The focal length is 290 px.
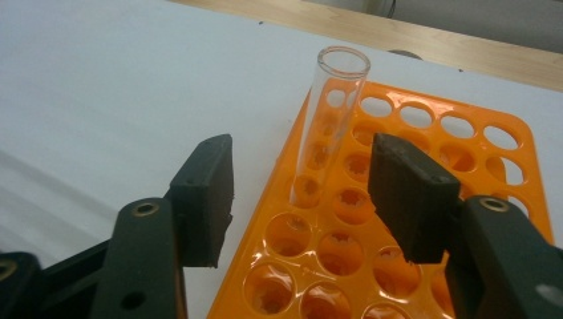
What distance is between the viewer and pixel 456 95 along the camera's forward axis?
24.5 centimetres

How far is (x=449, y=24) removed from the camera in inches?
60.56

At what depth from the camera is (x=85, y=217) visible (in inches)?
7.02

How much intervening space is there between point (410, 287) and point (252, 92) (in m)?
0.186

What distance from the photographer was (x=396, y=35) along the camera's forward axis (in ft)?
1.091

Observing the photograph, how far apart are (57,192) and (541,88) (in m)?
0.390

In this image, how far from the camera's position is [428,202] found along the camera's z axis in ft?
0.237

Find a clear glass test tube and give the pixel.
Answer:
(331,126)

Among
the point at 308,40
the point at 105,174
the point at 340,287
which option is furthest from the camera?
the point at 308,40

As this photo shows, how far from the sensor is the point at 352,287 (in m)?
0.111

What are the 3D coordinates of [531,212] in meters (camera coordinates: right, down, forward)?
(0.113, 0.024, 0.129)

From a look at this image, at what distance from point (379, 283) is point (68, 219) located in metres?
0.182

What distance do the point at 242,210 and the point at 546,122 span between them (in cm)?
24.7

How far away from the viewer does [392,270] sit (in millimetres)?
115

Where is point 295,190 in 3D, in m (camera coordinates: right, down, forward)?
(0.007, 0.015, 0.135)

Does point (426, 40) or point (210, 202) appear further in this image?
point (426, 40)

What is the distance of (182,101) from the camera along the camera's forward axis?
238mm

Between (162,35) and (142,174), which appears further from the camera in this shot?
(162,35)
